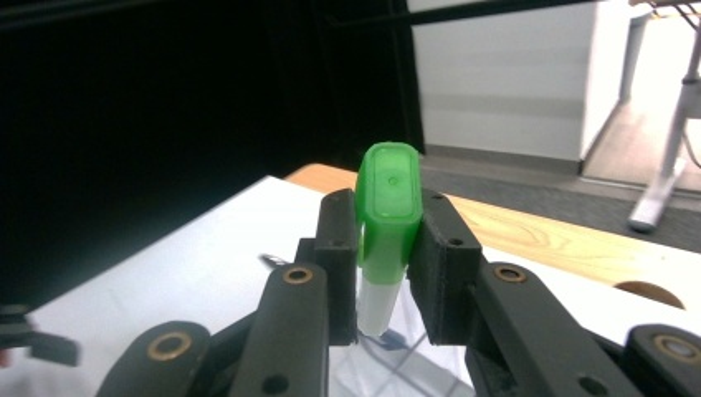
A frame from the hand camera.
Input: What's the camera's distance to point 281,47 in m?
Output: It's about 1.27 m away.
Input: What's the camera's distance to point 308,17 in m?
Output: It's about 1.32 m away.
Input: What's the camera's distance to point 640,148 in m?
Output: It's about 1.59 m away.
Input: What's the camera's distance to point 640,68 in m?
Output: It's about 2.14 m away.
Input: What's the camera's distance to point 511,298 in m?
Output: It's about 0.06 m away.
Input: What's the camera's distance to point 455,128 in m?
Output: It's about 1.82 m away.
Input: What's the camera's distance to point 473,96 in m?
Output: Approximately 1.66 m.
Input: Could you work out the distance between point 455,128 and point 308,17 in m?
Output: Somewhere around 0.90 m.
